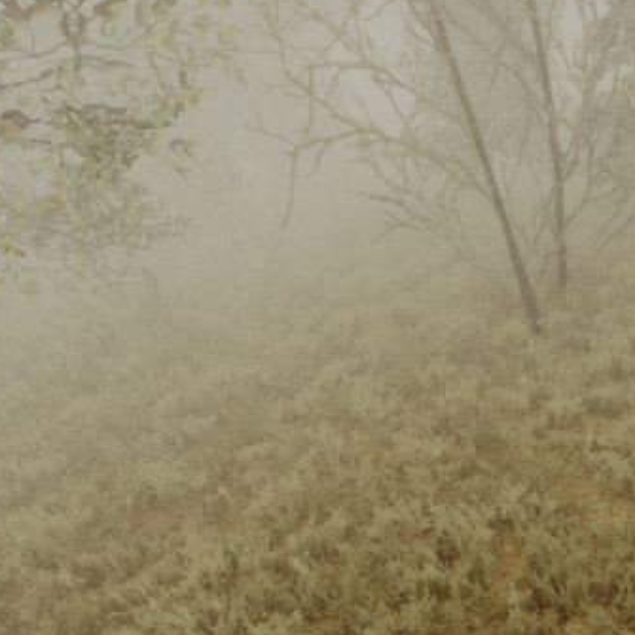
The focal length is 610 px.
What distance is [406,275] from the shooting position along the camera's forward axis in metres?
10.8

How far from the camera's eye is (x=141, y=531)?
6.64 metres

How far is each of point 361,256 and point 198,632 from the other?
347 inches

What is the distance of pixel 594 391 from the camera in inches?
238

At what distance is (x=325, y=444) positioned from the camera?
6.15 metres

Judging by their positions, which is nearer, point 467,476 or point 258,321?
point 467,476

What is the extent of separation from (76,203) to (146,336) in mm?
2505

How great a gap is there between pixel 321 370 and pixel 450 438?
272cm

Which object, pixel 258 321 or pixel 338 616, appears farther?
pixel 258 321

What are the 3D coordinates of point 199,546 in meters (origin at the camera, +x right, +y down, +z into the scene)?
(-0.99, 2.03, 5.56)

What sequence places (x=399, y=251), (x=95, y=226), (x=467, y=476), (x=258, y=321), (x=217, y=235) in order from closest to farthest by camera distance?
(x=467, y=476), (x=95, y=226), (x=258, y=321), (x=399, y=251), (x=217, y=235)

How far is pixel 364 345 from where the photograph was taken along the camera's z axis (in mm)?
8863

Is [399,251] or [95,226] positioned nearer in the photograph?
[95,226]

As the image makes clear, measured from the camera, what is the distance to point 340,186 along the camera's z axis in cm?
2134

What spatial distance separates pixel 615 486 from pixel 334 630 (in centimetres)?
265

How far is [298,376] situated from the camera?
8264mm

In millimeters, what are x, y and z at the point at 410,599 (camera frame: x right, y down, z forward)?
(728, 2199, 4582)

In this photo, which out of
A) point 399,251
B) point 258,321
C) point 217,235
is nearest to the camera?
point 258,321

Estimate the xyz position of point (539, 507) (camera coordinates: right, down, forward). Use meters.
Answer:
(1.80, 1.55, 4.64)

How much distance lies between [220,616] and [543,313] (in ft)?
19.3

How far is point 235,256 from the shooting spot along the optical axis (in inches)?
569

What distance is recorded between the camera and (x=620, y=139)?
6929mm

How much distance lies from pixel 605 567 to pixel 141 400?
6762 millimetres
